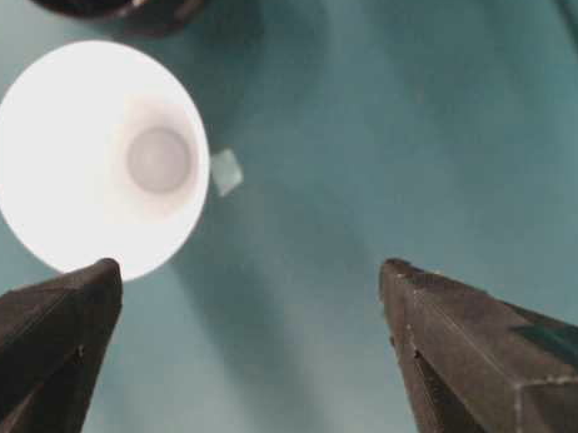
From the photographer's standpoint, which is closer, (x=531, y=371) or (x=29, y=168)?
(x=531, y=371)

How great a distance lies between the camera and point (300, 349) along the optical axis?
33.7 cm

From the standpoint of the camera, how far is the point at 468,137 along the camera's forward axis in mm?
322

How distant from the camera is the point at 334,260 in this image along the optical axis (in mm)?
332

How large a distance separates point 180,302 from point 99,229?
5.3 cm

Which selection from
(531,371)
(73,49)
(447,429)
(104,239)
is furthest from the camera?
(104,239)

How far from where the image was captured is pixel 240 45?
1.094 feet

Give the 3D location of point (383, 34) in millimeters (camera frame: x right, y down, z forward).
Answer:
(38, -74, 325)

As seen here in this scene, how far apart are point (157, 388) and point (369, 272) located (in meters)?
0.11

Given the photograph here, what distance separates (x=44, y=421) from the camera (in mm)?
101

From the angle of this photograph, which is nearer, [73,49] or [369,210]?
[73,49]

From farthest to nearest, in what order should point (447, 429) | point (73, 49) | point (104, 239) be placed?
point (104, 239), point (73, 49), point (447, 429)

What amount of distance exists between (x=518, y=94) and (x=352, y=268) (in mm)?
97

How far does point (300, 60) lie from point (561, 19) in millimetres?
105

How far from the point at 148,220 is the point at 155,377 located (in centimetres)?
7.2

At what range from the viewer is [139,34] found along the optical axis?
319mm

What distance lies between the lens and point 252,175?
1.098 feet

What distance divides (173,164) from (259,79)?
51mm

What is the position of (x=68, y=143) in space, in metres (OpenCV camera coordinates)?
(-0.087, -0.029, 0.311)

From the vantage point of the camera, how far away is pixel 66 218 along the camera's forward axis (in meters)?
0.30

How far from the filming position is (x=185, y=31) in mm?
336

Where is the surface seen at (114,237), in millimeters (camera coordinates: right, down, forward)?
(-69, 8, 311)

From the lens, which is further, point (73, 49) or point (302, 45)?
point (302, 45)
